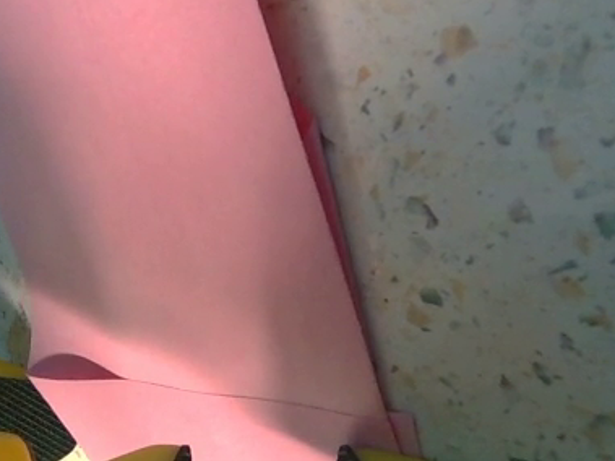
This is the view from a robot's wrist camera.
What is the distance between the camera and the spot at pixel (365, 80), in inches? 3.0
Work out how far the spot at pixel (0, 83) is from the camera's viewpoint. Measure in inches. 5.0
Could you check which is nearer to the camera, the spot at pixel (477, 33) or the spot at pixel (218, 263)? spot at pixel (477, 33)
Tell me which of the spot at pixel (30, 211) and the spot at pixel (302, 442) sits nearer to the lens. spot at pixel (302, 442)
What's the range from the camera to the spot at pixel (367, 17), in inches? 2.9
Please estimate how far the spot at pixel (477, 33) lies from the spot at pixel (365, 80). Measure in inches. 0.6
